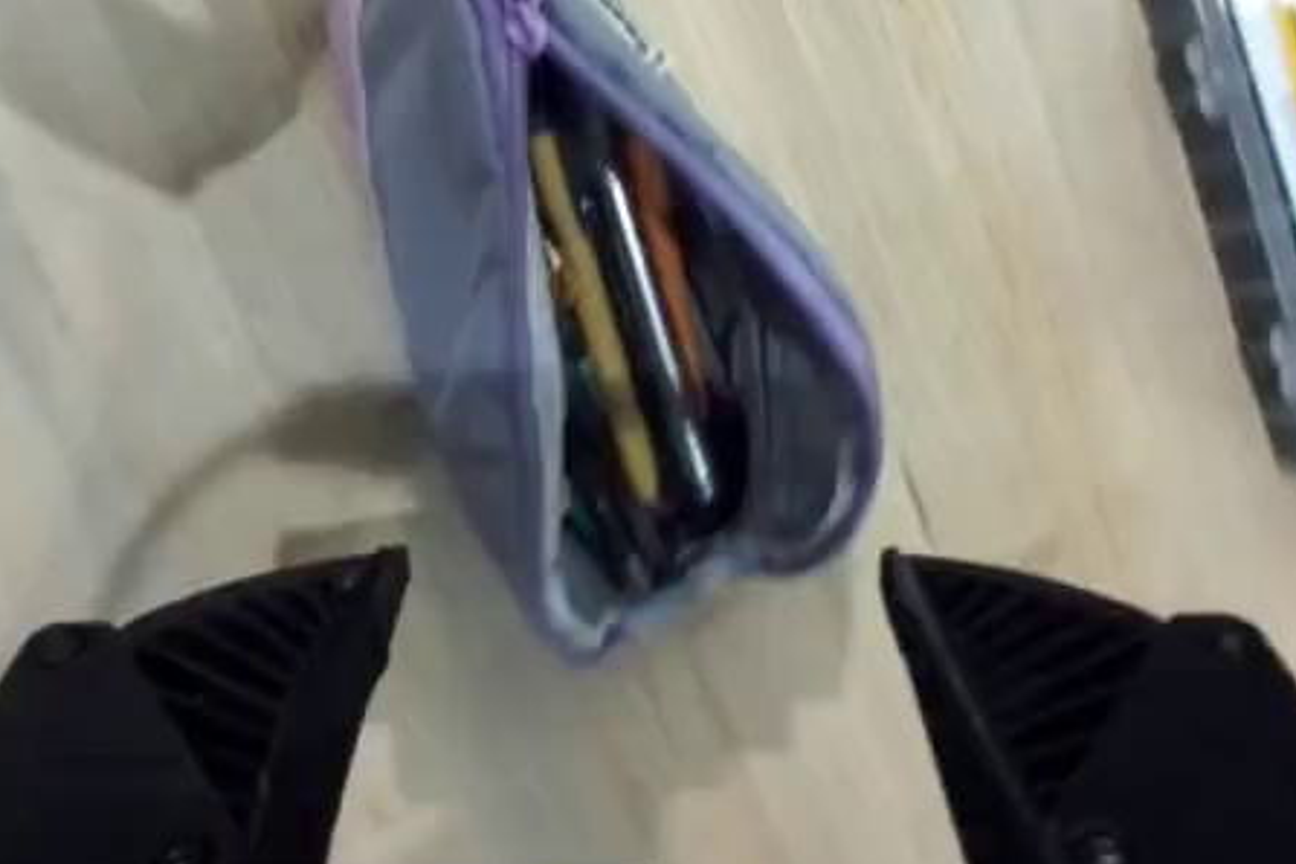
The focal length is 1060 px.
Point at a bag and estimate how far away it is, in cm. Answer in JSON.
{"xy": [482, 56], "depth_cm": 24.2}
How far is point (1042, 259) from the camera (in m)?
0.370
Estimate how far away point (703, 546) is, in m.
0.324
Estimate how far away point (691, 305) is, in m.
0.308
